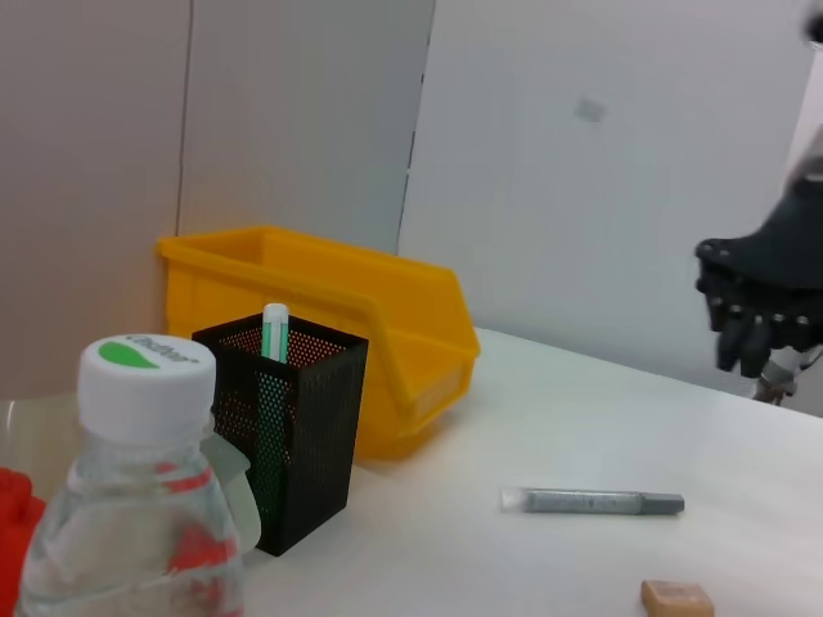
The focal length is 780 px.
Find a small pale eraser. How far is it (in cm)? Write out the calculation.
Pixel: (664, 598)
Edges: (642, 599), (710, 599)
Apparent size = 710 - 642 = 68 px
Physical size ≈ 3.5 cm
Depth = focal length · physical size / apparent size = 780 · 3.5 / 68 = 40.1 cm
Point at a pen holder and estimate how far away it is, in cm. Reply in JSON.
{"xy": [289, 414], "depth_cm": 40.0}
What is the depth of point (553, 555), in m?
0.465
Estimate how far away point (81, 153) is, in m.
0.491
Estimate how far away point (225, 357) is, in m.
0.414
